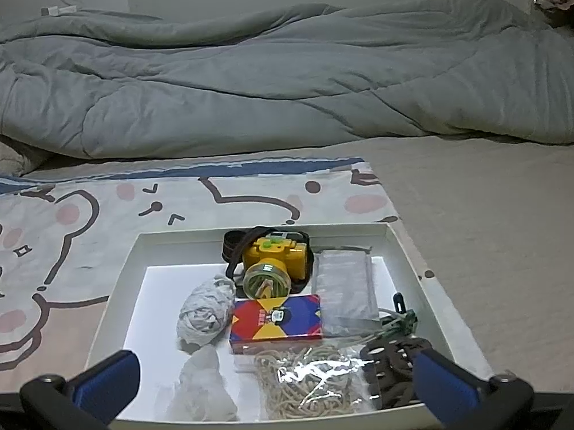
Q1. What's the grasp width for the grey packet? Measure in centimetres. Leave out the unit.
A1. 6.3

Q2. I want to know how far the grey packet is from the camera. Measure in centimetres. Leave out the unit.
A2. 45.8

